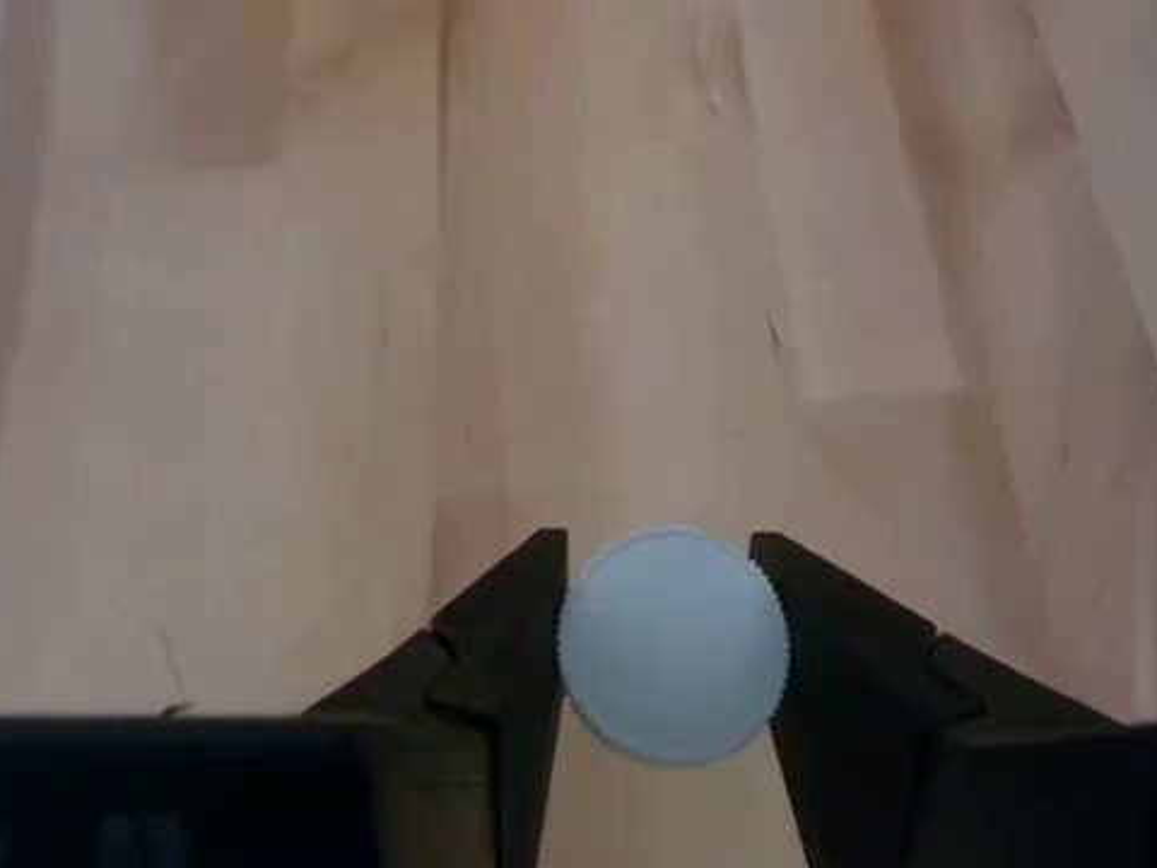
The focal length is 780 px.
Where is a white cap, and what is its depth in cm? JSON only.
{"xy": [673, 630], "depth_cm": 8.5}
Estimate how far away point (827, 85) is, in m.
0.226
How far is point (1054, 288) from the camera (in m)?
0.203
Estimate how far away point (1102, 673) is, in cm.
16.8
